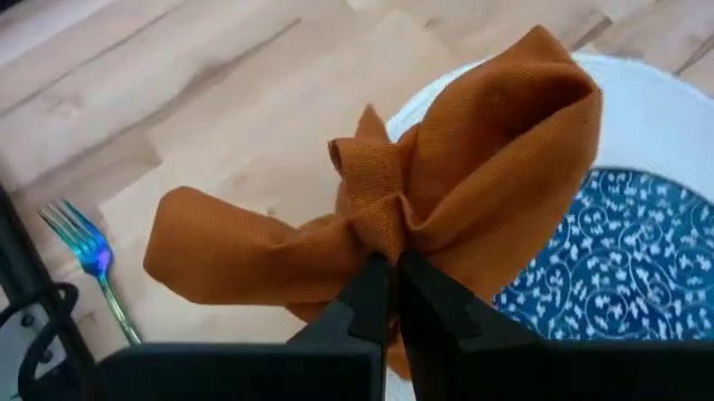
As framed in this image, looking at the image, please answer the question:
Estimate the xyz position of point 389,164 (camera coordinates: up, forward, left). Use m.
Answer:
(0.012, 0.112, -0.009)

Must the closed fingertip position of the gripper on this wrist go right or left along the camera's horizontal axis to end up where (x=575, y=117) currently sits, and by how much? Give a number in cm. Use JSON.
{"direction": "right", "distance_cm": 4.9}

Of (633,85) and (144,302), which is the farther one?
(633,85)

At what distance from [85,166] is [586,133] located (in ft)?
1.19

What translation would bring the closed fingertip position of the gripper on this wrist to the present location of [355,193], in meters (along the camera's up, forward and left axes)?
(0.022, 0.001, 0.011)

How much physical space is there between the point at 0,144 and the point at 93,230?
0.12m

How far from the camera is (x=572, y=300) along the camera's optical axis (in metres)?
0.27

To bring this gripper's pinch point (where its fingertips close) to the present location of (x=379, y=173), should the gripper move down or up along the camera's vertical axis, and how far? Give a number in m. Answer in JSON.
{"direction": "up", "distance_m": 0.029}

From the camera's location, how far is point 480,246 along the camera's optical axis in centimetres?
11.6

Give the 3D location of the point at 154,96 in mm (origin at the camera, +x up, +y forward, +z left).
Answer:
(95, 317, 182)

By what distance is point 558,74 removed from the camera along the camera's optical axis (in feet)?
0.34

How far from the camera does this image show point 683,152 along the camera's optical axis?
0.30m

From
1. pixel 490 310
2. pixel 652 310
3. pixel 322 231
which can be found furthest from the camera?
pixel 652 310

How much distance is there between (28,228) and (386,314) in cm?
35.8

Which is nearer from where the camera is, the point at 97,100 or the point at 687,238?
the point at 687,238

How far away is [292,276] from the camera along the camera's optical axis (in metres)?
0.11

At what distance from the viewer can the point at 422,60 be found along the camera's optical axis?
32.2cm

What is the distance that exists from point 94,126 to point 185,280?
279 millimetres

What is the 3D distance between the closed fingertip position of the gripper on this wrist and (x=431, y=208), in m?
0.02

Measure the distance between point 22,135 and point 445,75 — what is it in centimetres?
37.1

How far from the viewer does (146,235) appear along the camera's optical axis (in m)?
0.29

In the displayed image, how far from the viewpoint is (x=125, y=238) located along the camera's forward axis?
29.2cm

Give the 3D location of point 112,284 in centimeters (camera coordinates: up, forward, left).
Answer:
(-6.4, 28.5, 19.8)

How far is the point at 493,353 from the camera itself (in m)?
0.04

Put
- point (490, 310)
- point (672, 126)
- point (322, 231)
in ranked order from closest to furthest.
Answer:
point (490, 310) → point (322, 231) → point (672, 126)

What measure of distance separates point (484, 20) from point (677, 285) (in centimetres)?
27.0

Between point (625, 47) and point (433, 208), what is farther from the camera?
point (625, 47)
